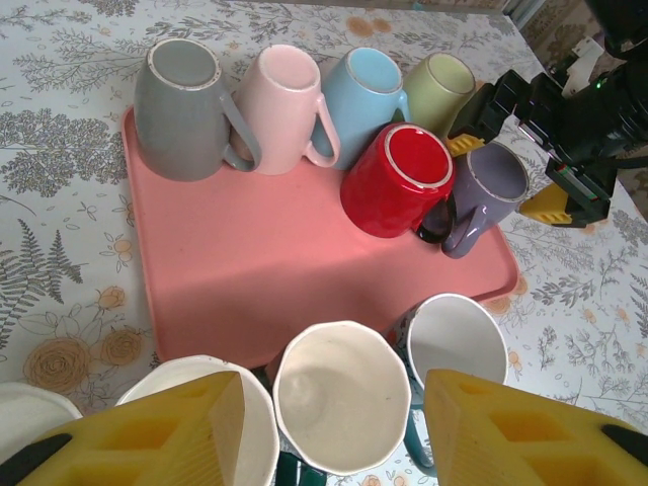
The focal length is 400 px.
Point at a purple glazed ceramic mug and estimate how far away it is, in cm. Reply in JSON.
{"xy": [486, 184], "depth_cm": 37.0}
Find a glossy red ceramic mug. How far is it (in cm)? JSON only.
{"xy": [397, 180], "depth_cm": 34.0}
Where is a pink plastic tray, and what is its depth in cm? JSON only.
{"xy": [253, 273], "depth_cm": 34.9}
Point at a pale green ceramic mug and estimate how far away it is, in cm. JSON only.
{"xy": [437, 89], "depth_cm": 38.3}
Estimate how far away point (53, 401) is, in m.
0.179
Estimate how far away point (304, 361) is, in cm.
31.7
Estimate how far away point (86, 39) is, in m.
0.394
